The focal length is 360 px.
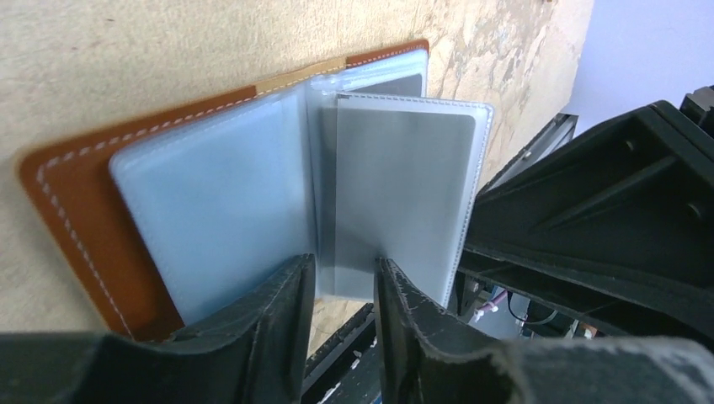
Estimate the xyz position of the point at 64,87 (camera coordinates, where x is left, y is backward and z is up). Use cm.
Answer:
(6.3, -7.6, 2.5)

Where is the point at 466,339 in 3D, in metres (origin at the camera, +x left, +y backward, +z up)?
(-0.020, -0.068, -0.025)

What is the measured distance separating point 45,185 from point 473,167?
116 mm

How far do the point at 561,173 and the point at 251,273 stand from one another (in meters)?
0.12

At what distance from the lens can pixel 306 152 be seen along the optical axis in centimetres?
12.8

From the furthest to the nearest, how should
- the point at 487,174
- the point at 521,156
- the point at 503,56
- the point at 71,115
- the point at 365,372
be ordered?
the point at 521,156 > the point at 487,174 > the point at 503,56 > the point at 365,372 > the point at 71,115

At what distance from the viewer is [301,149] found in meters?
0.13

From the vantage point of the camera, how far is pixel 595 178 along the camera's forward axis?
0.13 meters

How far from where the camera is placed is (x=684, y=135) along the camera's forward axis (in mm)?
114

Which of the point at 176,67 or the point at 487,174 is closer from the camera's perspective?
the point at 176,67

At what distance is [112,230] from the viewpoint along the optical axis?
0.09 meters

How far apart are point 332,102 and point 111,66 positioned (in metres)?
0.06

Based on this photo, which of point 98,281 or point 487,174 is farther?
point 487,174

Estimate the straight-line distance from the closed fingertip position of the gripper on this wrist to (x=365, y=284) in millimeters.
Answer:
14

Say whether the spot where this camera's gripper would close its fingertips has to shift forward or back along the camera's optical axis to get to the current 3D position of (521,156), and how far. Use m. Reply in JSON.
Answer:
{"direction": "forward", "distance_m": 0.258}

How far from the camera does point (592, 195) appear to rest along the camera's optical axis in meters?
0.13

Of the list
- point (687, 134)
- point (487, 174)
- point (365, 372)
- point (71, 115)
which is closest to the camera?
point (71, 115)

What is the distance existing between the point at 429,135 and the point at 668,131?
0.08 meters

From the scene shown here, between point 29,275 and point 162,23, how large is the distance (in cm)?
6.6

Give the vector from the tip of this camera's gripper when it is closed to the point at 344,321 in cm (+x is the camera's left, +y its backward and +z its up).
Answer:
(0.2, -5.1, -4.0)

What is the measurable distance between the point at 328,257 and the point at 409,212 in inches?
1.58

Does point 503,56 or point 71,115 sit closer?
point 71,115

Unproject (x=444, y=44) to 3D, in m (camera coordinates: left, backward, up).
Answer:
(-0.044, -0.192, 0.086)

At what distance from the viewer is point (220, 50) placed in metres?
0.10

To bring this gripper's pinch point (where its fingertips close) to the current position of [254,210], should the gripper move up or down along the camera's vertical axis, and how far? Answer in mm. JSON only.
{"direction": "up", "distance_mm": 22}

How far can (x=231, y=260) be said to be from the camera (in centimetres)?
11.7

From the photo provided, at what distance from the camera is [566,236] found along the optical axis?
0.416 feet
